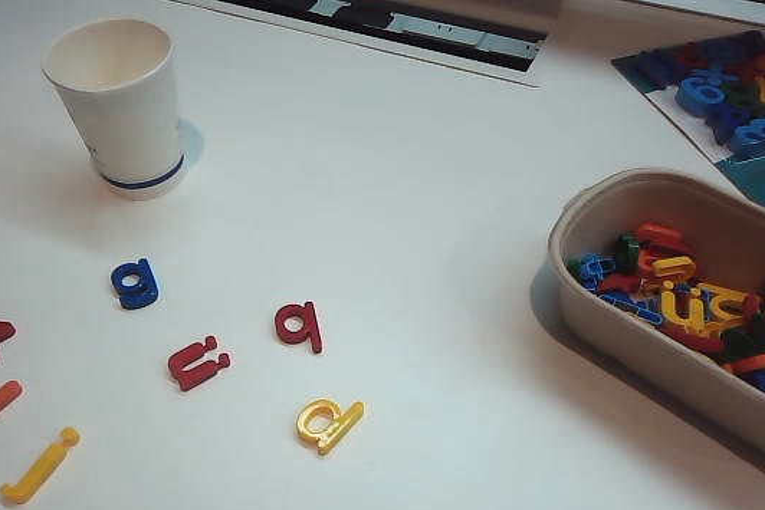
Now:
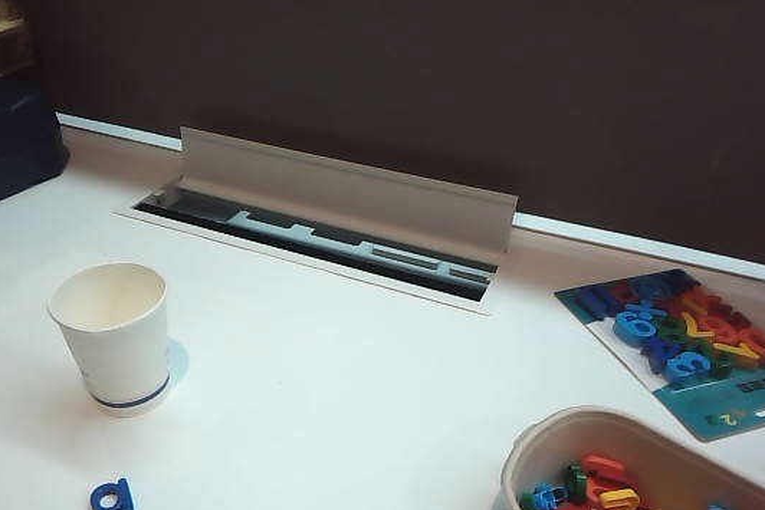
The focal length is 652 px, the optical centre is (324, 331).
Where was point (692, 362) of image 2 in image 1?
[762, 130]
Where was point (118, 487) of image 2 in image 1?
[139, 267]
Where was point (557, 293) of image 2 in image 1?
[614, 61]
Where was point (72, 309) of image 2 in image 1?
[69, 69]
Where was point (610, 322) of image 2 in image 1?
[672, 91]
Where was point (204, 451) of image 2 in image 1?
[226, 232]
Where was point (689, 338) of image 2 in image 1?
[762, 104]
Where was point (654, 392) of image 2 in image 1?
[717, 164]
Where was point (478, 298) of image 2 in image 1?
[524, 68]
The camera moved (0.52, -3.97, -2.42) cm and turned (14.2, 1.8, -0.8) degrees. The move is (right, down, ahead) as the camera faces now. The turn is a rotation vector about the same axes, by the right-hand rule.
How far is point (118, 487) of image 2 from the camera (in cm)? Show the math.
Same point in image 1: (139, 267)
Lens distortion: small
With the camera's turn undone = (139, 267) rotated by (-14.2, -1.8, 0.8) degrees = (115, 427)
Disparity in y = 427 - 487 = -60 px
Pixels from centre = 427 - 331 = 96 px
Depth = (focal length · move down - pixels from centre · move ahead) / disparity = (652 · (-3.97) - 96 · (-2.42)) / (-60) = (-2588.44 - (-232.32)) / (-60) = -2356.12 / (-60) = 39.3 cm
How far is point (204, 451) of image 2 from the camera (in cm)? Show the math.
Same point in image 1: (226, 232)
Lens distortion: small
With the camera's turn undone = (226, 232) rotated by (-14.2, -1.8, 0.8) degrees = (206, 393)
Disparity in y = 393 - 451 = -58 px
Pixels from centre = 393 - 331 = 62 px
Depth = (focal length · move down - pixels from centre · move ahead) / disparity = (652 · (-3.97) - 62 · (-2.42)) / (-58) = (-2588.44 - (-150.04)) / (-58) = -2438.4 / (-58) = 42.0 cm
